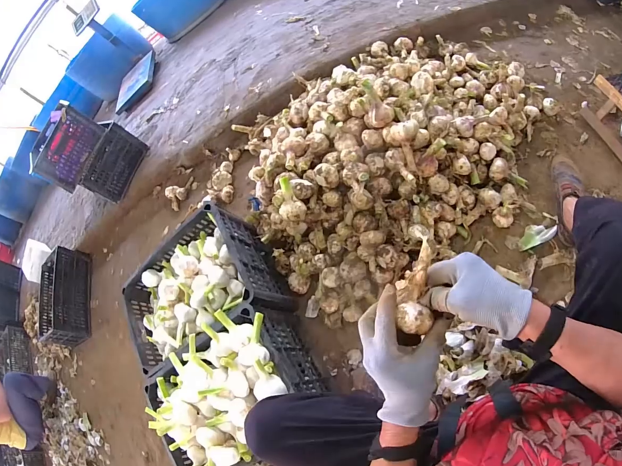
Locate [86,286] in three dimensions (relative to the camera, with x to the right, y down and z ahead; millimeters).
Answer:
(-1013, 216, 1200)

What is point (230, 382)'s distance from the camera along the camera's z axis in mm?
586

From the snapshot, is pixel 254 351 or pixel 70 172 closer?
pixel 254 351

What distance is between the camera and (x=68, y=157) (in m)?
0.945

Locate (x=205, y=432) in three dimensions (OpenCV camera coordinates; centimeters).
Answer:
(-22.6, 39.5, 54.9)

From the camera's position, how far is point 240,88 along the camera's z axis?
1092 mm

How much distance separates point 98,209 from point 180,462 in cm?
110.2

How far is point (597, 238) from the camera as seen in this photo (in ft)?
1.006

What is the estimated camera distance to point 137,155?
1.206 meters

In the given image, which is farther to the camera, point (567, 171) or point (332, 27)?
point (332, 27)

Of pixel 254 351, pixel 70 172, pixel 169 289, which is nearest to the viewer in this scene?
pixel 254 351

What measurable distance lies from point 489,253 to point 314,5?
1.187 m

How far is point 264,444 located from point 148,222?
1075mm

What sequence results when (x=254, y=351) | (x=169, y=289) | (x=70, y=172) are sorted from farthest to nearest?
(x=70, y=172) → (x=169, y=289) → (x=254, y=351)

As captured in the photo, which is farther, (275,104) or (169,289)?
(275,104)

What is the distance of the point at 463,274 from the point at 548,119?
2.368 ft

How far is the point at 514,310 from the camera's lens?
266 millimetres

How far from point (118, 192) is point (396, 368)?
1259mm

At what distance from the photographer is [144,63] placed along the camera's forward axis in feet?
4.933

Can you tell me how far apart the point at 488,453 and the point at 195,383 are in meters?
0.561

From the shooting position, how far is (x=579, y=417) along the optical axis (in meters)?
0.210

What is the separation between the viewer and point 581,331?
23.1cm

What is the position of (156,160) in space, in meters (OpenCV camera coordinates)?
(-0.617, -0.286, 1.175)
